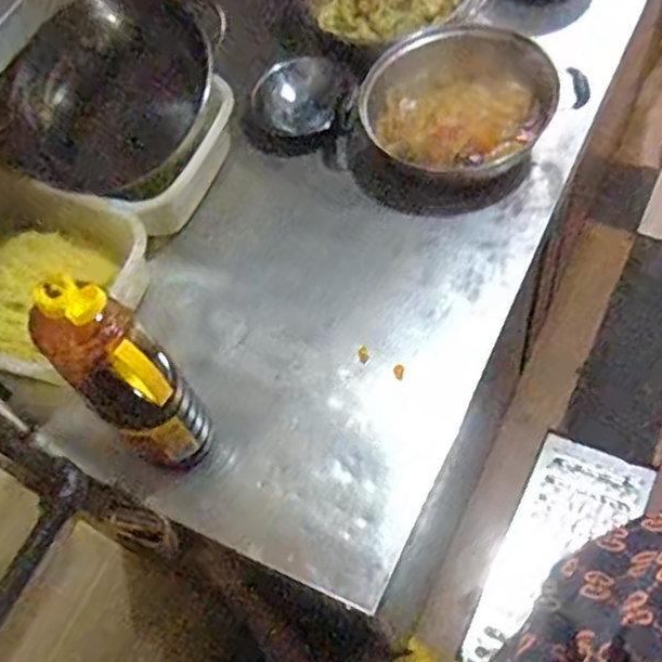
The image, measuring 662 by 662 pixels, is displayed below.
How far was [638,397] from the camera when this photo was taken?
182.8 cm

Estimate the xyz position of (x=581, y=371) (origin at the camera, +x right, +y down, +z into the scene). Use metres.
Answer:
(0.624, 0.102, 1.841)

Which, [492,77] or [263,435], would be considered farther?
[492,77]

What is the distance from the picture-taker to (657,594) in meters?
0.264

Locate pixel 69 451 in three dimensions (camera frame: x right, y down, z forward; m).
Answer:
(-0.370, 0.171, 1.040)

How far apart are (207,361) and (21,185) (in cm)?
36.9

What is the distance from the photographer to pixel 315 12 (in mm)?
1277

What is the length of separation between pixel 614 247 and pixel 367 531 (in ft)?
4.675

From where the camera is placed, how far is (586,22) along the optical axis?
1271 millimetres

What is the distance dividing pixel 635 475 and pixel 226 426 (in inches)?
44.81

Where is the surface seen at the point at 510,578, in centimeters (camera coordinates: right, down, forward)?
(40.3, 55.4, 161.5)

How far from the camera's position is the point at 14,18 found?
1058 millimetres

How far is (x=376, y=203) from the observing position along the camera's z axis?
1.116 m

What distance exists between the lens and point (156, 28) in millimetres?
1144

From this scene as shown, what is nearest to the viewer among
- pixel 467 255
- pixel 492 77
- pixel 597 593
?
pixel 597 593

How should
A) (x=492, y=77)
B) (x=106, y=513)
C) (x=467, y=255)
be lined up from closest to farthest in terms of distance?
1. (x=106, y=513)
2. (x=467, y=255)
3. (x=492, y=77)

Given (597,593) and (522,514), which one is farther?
(522,514)

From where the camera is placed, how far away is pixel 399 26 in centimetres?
126.2

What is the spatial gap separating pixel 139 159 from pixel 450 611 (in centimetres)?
110.4

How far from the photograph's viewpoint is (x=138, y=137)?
3.760 feet

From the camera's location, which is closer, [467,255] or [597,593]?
[597,593]

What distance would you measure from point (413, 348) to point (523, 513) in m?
0.862

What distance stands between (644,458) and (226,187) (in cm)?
118.1
